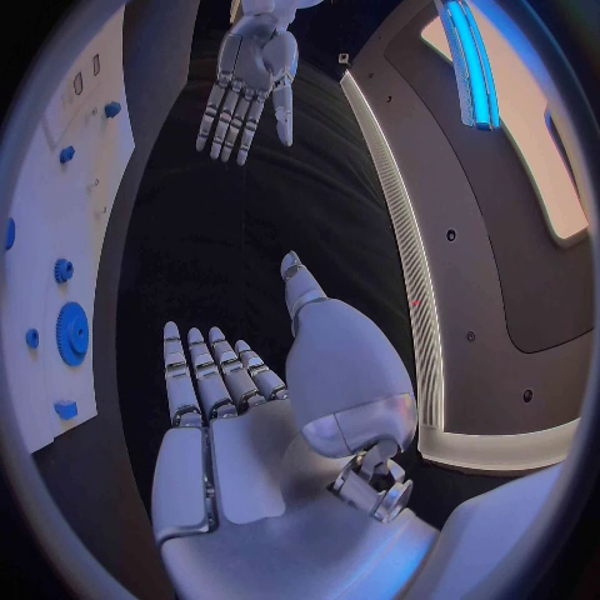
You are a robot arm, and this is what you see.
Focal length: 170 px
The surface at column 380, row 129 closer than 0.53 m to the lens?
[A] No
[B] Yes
[A]
